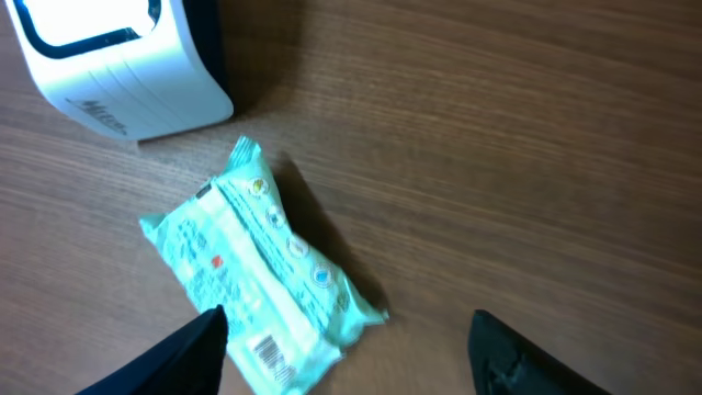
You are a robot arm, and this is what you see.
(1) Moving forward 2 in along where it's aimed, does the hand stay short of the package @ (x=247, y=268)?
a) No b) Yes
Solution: b) Yes
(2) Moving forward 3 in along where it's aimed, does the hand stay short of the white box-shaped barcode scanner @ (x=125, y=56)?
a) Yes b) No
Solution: a) Yes
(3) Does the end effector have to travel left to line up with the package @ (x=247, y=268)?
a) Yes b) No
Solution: a) Yes
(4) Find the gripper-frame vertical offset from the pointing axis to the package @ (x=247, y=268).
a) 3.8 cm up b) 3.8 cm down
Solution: b) 3.8 cm down
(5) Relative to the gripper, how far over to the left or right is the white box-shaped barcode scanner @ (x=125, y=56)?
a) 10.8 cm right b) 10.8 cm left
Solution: b) 10.8 cm left
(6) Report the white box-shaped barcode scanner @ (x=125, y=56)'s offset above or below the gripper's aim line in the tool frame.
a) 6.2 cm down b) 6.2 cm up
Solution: b) 6.2 cm up
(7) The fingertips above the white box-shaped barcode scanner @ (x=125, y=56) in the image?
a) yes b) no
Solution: b) no
